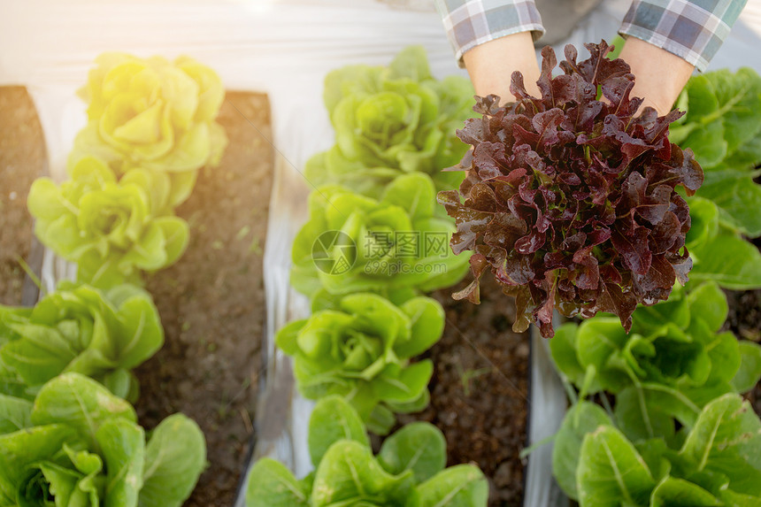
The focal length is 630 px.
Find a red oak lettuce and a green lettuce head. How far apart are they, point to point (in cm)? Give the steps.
Red oak lettuce: at (573, 195), depth ≈ 56.8 cm
Green lettuce head: at (375, 241), depth ≈ 89.6 cm
Gap across the image ≈ 18.6 cm
Depth gap = 89.6 - 56.8 = 32.8 cm
Total distance = sqrt(gap across the image^2 + depth gap^2) = sqrt(18.6^2 + 32.8^2) = 37.7 cm
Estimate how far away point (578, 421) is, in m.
0.910
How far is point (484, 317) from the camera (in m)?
1.026
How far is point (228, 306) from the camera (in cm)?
109.8
